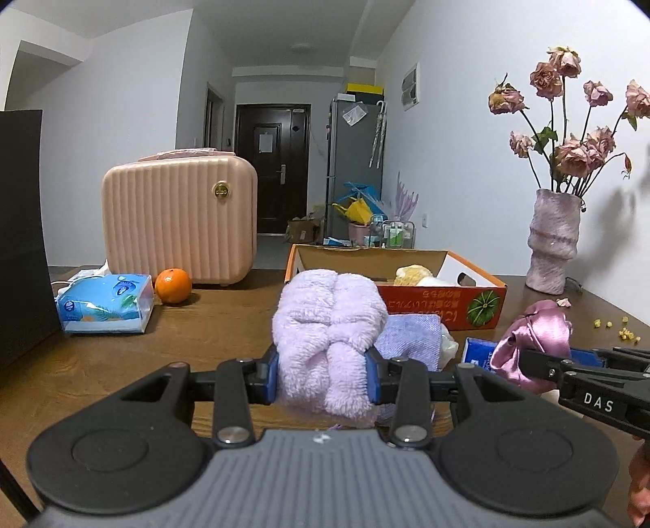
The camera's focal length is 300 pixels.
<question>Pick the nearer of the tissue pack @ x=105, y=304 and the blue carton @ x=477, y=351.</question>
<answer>blue carton</answer>
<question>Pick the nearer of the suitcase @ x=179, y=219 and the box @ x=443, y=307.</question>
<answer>box</answer>
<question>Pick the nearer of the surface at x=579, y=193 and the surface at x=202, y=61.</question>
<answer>surface at x=579, y=193</answer>
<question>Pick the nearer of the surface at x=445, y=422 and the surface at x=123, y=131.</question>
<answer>surface at x=445, y=422</answer>
